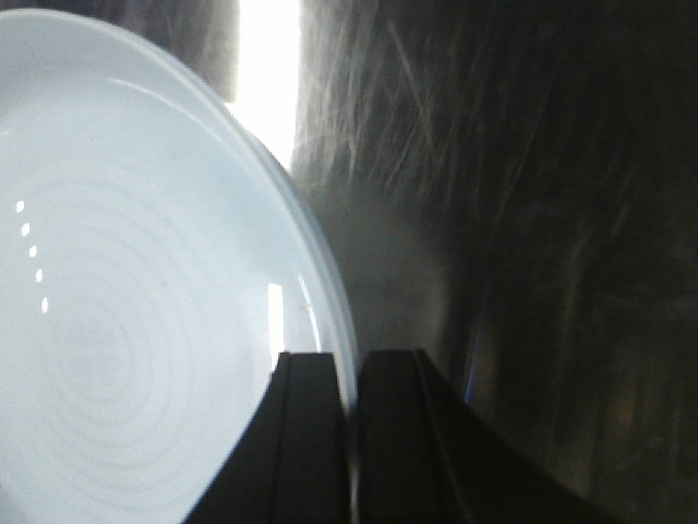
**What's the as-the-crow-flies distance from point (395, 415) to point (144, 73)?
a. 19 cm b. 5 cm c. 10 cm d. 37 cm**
c

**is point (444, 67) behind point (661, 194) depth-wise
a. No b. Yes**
b

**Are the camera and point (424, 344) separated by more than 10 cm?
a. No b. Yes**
b

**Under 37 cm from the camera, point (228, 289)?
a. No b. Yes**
b

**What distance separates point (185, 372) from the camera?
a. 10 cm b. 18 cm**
b

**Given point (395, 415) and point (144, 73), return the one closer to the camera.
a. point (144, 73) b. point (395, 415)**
b

